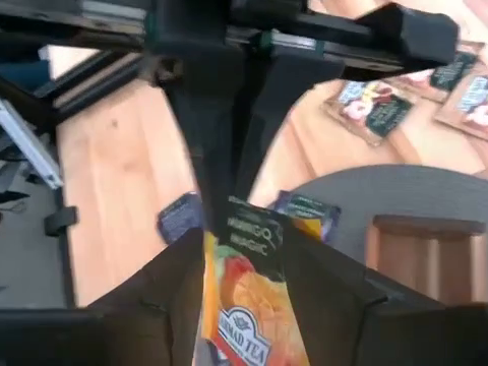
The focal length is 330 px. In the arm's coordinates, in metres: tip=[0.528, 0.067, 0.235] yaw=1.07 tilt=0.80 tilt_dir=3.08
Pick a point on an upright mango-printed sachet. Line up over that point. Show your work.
Upright mango-printed sachet: pixel (243, 285)
Spot straight below the gripper: (260, 248)
Error right in the picture ≈ -0.010 m
Error up in the picture ≈ -0.012 m
Picture right, in the arm's axes = (cos(yaw), sin(yaw)) = (cos(1.07), sin(1.07)) = (0.480, 0.877)
Picture up, in the arm's axes = (-sin(yaw), cos(yaw)) = (-0.877, 0.480)
Move = error right × picture right + error up × picture up = -0.010 × (0.480, 0.877) + (-0.012) × (-0.877, 0.480) = (0.006, -0.015) m
Target = tip + move = (0.528, 0.067) + (0.006, -0.015) = (0.534, 0.052) m
Length of the move = √(0.006² + (-0.015)²) = 0.016 m
Lined up before moving (within 0.02 m)? 0.016 < 0.02, so yes
